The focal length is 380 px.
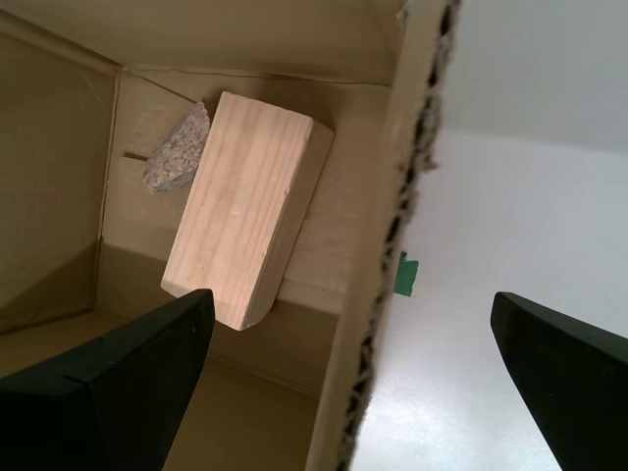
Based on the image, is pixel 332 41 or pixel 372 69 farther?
pixel 372 69

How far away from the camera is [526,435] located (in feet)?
0.699

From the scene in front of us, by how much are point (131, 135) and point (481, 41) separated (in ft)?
0.806

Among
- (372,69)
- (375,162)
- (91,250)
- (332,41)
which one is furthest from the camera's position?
(91,250)

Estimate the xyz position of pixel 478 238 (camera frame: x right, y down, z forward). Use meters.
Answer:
(0.090, 0.001, 0.215)

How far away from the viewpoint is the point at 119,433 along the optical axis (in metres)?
0.066

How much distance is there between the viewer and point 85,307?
30.3 cm

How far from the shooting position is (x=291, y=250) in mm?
240

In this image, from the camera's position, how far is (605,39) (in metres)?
0.187

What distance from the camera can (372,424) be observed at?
24.4cm

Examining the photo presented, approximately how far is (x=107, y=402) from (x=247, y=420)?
6.62 inches

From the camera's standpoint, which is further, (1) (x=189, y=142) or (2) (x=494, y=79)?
(1) (x=189, y=142)

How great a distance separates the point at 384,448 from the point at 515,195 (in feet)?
0.573

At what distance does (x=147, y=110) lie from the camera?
0.281 metres

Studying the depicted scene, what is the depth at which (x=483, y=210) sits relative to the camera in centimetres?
21.3

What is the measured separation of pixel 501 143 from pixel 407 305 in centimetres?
10.6

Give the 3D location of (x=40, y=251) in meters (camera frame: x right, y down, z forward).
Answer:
(-0.192, 0.009, 0.261)

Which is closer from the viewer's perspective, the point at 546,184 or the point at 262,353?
the point at 546,184

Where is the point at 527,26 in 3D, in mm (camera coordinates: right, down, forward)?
(110, -111, 198)

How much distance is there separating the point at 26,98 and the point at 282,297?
200 millimetres

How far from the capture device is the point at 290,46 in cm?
19.1

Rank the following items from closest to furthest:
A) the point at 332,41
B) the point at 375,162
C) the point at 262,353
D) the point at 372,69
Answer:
1. the point at 332,41
2. the point at 372,69
3. the point at 375,162
4. the point at 262,353

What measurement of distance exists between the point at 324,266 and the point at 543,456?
0.534 feet
